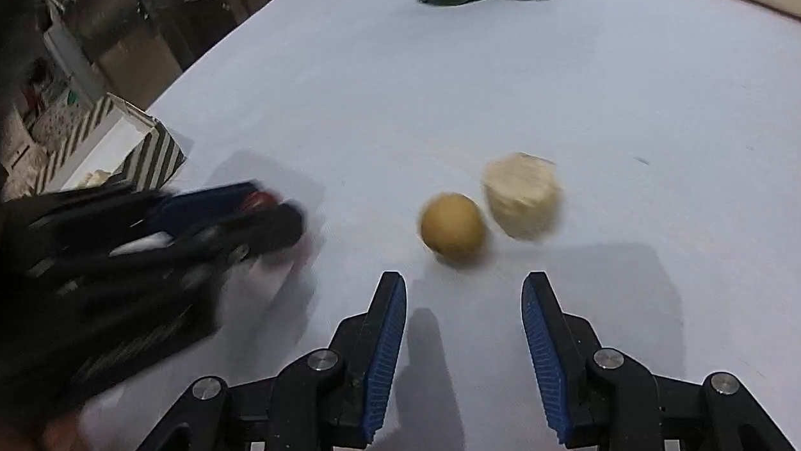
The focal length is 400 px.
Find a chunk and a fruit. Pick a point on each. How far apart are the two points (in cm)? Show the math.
Chunk: pixel (523, 196), depth ≈ 14.2 cm
Fruit: pixel (453, 227), depth ≈ 13.7 cm
Difference across the image ≈ 2.8 cm
Depth difference = 14.2 - 13.7 = 0.5 cm
Distance = √(difference across the image² + depth difference²) = √(2.8² + 0.5²) = 2.8 cm
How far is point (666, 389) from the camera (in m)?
0.070
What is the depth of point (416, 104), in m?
0.216
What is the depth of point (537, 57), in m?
0.225
